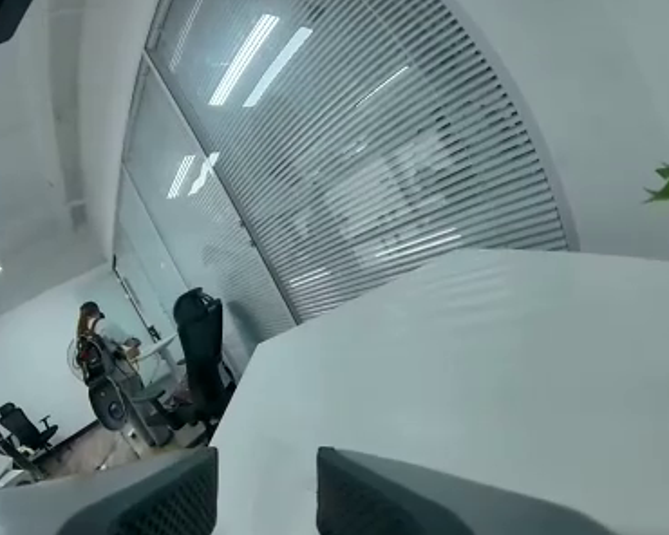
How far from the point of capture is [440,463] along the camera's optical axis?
18.6 centimetres

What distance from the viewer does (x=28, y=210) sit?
96.46 inches

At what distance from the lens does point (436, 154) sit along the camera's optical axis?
0.77 metres

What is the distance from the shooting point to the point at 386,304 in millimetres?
594

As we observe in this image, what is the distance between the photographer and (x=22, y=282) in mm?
2798

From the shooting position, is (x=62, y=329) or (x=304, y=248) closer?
(x=304, y=248)

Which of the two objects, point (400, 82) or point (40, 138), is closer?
point (400, 82)

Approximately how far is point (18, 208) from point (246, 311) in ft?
13.27

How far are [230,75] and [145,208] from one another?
160.3 centimetres

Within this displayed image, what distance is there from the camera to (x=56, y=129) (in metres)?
2.01

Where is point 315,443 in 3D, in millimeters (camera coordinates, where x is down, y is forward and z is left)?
(188, 259, 13)

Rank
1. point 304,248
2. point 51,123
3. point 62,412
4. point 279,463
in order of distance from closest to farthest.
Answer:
point 279,463, point 304,248, point 51,123, point 62,412

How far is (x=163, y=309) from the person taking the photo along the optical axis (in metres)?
2.91

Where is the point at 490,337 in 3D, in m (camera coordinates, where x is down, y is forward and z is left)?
(0.079, 0.324, -0.195)

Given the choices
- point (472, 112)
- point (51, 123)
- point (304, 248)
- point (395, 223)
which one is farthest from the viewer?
point (51, 123)

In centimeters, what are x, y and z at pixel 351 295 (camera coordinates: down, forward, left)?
(11.2, 112.6, -7.1)

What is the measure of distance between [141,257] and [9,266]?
10.870 feet

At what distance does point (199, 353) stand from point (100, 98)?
235.8cm

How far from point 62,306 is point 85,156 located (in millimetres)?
2803

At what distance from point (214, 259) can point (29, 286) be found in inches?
180.76

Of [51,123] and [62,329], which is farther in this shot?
[62,329]

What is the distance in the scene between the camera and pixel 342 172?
3.089ft

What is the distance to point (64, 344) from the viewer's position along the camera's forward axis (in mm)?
3074
